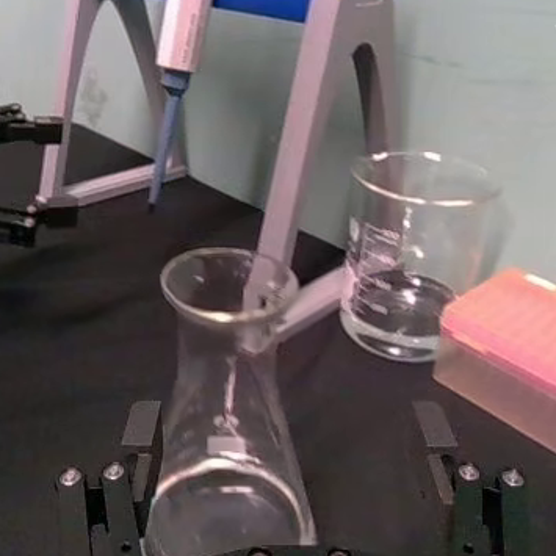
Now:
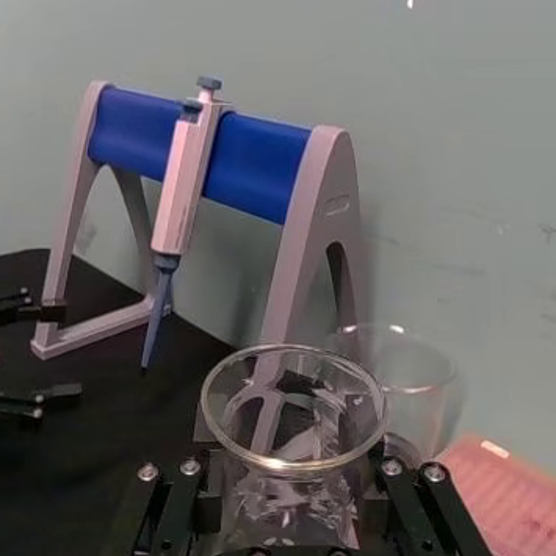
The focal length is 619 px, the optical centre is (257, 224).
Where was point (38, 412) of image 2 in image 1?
[30, 222]
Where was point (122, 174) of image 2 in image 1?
[127, 8]
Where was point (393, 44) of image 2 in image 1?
out of view
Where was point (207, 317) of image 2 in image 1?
[223, 176]
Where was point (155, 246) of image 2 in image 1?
[161, 62]
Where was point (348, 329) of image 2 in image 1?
[377, 157]
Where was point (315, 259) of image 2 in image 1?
[341, 62]
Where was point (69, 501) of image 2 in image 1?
[73, 336]
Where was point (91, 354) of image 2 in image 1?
[100, 210]
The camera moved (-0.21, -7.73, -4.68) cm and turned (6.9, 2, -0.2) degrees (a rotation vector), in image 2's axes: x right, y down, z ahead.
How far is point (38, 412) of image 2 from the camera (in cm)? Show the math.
In image 1: (30, 222)
Lens distortion: small
With the camera's turn undone = (30, 222) rotated by (-6.9, -2, 0.2) degrees = (3, 297)
Shift in y = 297 − 412 = -115 px
Pixels from centre = 297 − 224 = 73 px
Depth = (focal length × move down − pixels from centre × move ahead) / shift = (619 × (-7.73) − 73 × (-4.68)) / (-115) = (-4784.87 − (-341.64)) / (-115) = -4443.23 / (-115) = 38.6 cm
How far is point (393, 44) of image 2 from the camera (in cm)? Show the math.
In image 1: out of view, so can't triangulate
Estimated depth ≈ 46.3 cm
